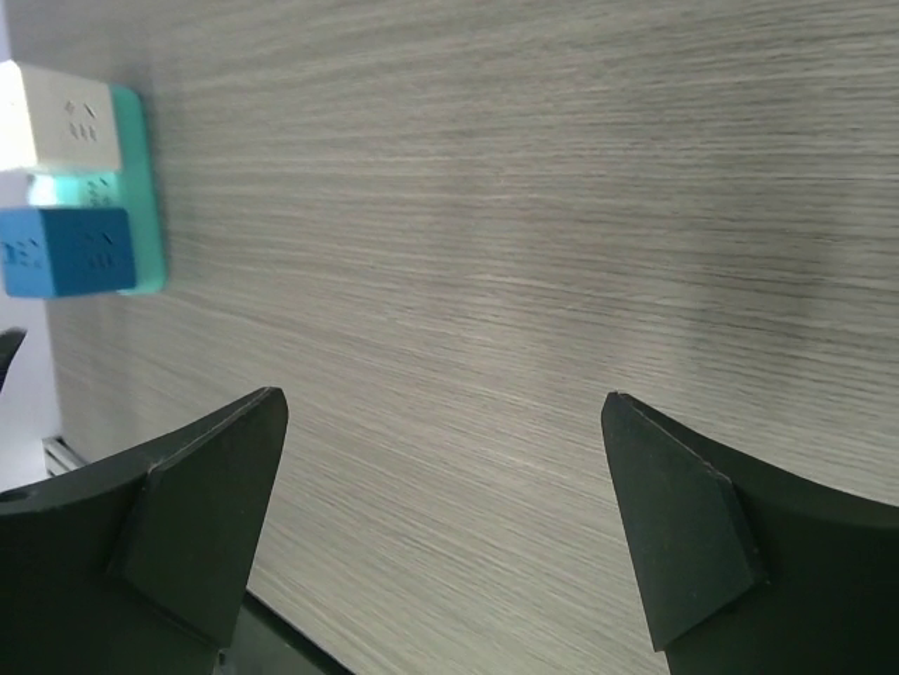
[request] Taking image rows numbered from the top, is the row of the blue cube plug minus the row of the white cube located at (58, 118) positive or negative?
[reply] positive
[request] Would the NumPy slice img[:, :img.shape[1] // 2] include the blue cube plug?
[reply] yes
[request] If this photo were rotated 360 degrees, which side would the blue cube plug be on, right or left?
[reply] left
